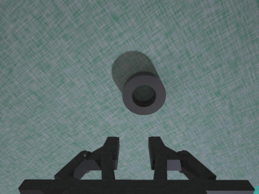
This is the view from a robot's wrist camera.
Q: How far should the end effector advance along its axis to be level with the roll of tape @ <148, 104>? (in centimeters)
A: 9.1 centimeters.
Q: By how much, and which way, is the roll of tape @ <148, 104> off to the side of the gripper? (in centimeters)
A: 2.2 centimeters right.
